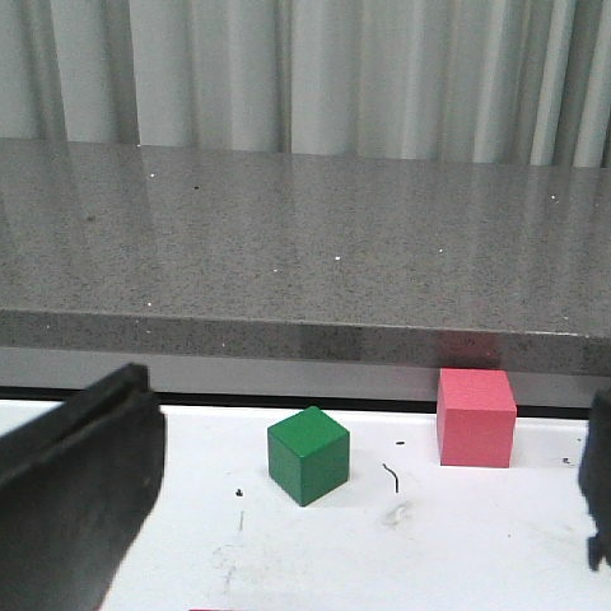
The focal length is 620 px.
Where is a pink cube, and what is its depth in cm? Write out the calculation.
Position in the image: (475, 415)
Edge pixels: (474, 466), (479, 369)
Size in pixels = sqrt((479 - 474)^2 + (466 - 369)^2) = 97 px
True size ≈ 8.2 cm
Distance from the camera = focal length * true size / size in pixels = 620 * 8.2 / 97 = 52.4 cm
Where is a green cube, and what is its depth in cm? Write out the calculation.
Position in the image: (308, 455)
Edge pixels: (289, 418), (330, 490)
Size in pixels = sqrt((330 - 289)^2 + (490 - 418)^2) = 83 px
True size ≈ 6.6 cm
Distance from the camera = focal length * true size / size in pixels = 620 * 6.6 / 83 = 49.3 cm
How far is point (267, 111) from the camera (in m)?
1.092
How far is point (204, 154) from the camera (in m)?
1.073
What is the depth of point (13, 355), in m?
0.580
